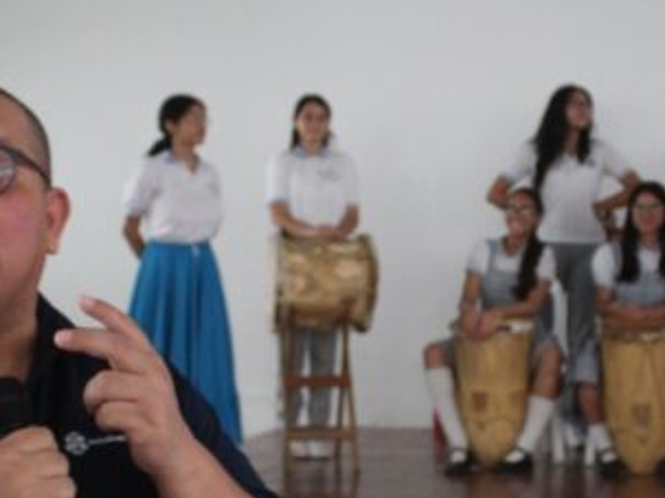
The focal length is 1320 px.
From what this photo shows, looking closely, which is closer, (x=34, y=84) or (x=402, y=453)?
(x=402, y=453)

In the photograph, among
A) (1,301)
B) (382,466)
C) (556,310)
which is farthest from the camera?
(556,310)

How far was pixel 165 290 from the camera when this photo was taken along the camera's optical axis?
556 centimetres

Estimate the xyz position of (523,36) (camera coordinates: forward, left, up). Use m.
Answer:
(7.27, -1.06, 1.17)

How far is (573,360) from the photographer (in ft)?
18.3

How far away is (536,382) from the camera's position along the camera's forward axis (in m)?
5.31

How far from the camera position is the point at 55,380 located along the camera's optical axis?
44.4 inches

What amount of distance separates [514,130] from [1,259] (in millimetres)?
6376

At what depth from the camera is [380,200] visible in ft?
24.5

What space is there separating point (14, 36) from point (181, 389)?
7.10 meters

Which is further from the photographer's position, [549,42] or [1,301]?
[549,42]

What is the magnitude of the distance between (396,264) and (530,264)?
2.16 meters

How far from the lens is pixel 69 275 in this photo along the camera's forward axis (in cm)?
794

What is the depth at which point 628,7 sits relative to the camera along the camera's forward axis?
7.14 m

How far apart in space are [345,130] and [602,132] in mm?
1445

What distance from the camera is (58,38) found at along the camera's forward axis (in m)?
7.85

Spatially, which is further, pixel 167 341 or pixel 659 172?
pixel 659 172

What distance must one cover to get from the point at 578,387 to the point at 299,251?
1300mm

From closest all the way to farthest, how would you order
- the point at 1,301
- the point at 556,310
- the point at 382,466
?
the point at 1,301, the point at 382,466, the point at 556,310

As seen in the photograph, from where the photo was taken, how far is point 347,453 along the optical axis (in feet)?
19.8

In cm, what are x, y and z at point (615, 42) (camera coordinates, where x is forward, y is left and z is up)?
(715, -154, 113)

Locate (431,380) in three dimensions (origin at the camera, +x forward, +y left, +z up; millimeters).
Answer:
(5426, -410, -546)

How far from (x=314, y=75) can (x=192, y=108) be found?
2.09m
